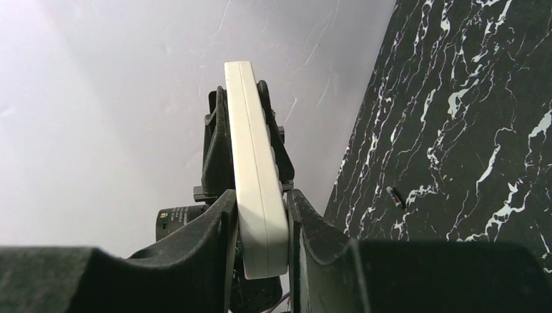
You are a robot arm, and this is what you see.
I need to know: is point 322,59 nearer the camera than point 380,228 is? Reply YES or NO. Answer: NO
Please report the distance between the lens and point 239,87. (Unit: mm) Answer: approx. 190 mm
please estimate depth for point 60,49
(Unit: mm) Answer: approx. 558 mm
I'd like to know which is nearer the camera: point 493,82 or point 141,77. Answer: point 493,82
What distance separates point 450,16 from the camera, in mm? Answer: approx. 472 mm
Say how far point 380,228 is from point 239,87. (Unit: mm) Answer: approx. 423 mm
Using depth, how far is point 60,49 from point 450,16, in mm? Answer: approx. 663 mm
